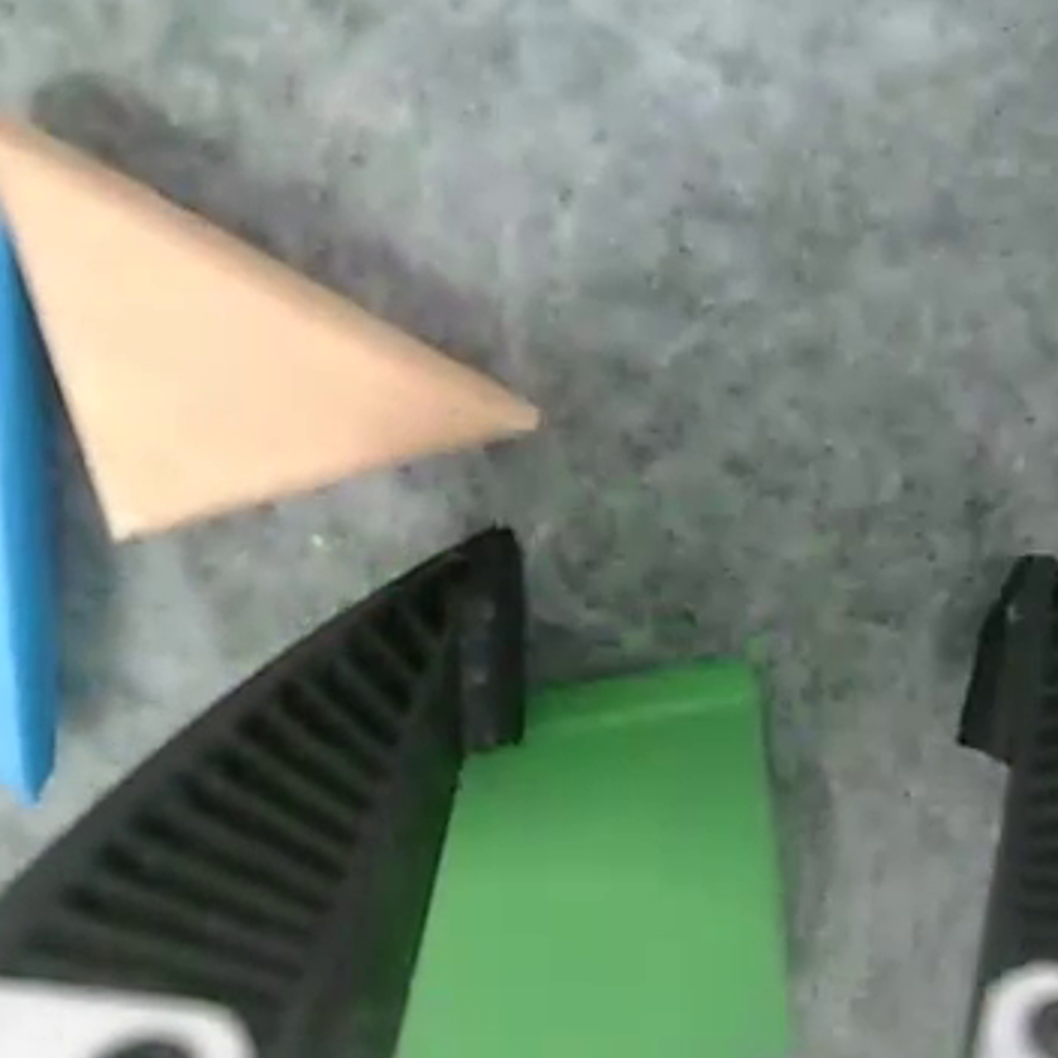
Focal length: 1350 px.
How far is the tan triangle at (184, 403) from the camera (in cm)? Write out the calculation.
Physical span ≈ 2.5 cm
Endpoints: (111, 535), (266, 257)
Span in pixels = √((266 - 111)² + (535 - 257)²) = 318 px
Distance = focal length × physical span / span in pixels = 1350 × 2.5 / 318 = 10.6 cm
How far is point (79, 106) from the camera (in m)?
0.11
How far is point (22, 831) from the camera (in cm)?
12.3
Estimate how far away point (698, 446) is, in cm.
11.8
